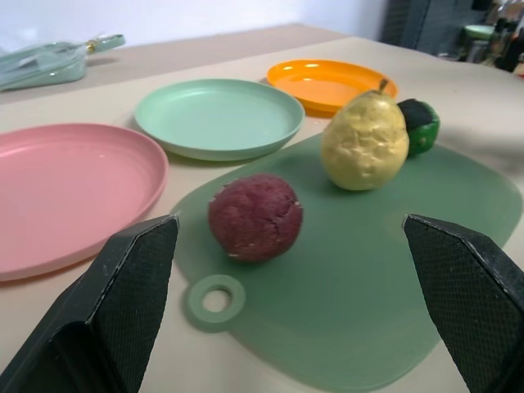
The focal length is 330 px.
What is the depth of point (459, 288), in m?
0.074
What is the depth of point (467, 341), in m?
0.071
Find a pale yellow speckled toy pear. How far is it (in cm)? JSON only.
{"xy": [364, 139], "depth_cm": 25.2}
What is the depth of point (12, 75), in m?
0.486
